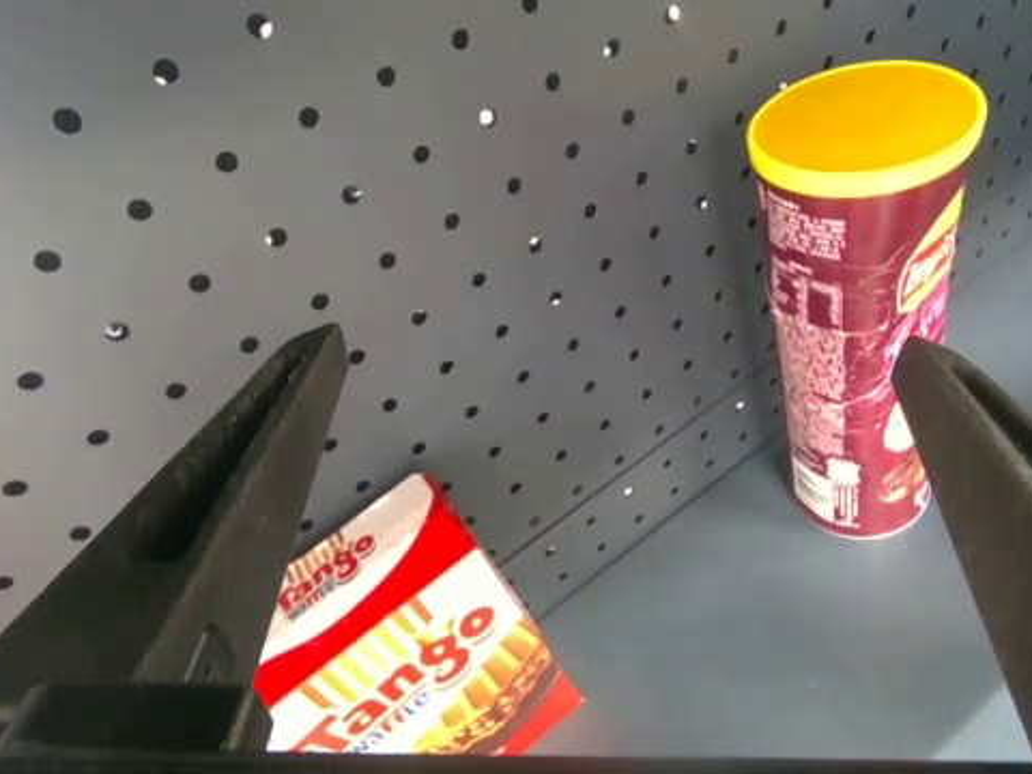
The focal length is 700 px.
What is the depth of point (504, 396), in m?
0.297
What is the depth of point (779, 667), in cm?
30.8
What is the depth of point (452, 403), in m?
0.285
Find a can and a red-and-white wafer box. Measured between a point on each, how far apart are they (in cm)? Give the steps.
Can: at (876, 203), depth ≈ 25.3 cm
Red-and-white wafer box: at (407, 667), depth ≈ 26.9 cm
Difference across the image ≈ 24.6 cm
Depth difference = 26.9 - 25.3 = 1.6 cm
Total distance = sqrt(difference across the image^2 + depth difference^2) = sqrt(24.6^2 + 1.6^2) = 24.7 cm
